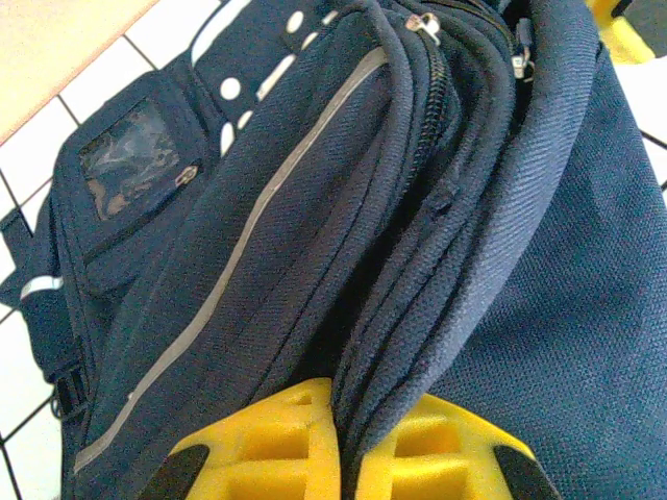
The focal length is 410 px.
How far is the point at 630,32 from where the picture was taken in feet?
0.546

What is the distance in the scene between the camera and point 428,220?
77 mm

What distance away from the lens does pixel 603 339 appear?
9.9cm

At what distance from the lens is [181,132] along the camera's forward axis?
0.965 ft

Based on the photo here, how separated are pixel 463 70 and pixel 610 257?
0.063 metres

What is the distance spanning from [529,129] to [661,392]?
71 millimetres

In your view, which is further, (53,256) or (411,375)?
(53,256)

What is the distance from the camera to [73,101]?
44.6cm

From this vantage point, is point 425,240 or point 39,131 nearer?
point 425,240

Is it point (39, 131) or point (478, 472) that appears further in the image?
point (39, 131)

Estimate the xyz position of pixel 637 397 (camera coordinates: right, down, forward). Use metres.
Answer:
(0.072, 0.034, 0.096)

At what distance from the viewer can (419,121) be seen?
8.7 centimetres

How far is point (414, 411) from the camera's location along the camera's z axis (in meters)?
0.073

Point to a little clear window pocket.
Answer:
(130,168)

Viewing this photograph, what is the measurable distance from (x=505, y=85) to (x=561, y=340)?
0.061 meters

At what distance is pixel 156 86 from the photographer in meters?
0.315

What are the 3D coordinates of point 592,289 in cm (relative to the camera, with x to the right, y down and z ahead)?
(6.7, 0.9, 10.5)

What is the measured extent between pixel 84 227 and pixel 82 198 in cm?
2.5
